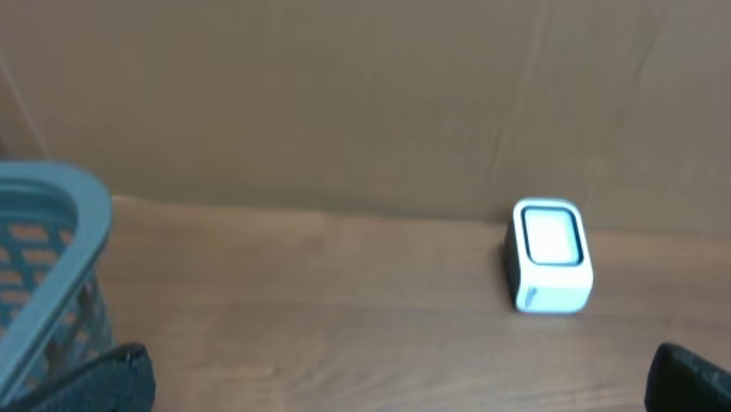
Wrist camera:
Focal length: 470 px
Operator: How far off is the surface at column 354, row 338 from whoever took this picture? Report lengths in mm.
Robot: 541 mm.
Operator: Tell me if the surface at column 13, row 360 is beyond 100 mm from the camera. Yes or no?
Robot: Yes.
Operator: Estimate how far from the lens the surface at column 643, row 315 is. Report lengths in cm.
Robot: 57.7 cm.
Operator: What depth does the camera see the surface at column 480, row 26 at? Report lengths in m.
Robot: 0.522 m.
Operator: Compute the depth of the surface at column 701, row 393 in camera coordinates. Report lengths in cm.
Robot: 7.0 cm.
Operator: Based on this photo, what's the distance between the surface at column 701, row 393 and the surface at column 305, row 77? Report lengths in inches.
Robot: 22.0 in.
